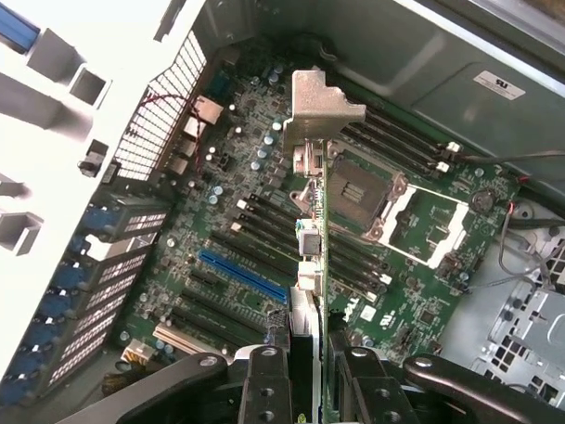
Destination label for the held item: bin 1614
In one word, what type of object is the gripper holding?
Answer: Card
Depth reading at the point at [547, 217]?
Answer: ~367 mm.
what depth is the open processor socket at [361, 192] at
Answer: ~343 mm.
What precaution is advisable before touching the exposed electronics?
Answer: Discharge static electricity first.
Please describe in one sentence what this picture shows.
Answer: A black gripper holds a thin circuit card edge-on above a green motherboard inside an open metal computer case.
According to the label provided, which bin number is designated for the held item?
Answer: The held item is designated for bin 1614.
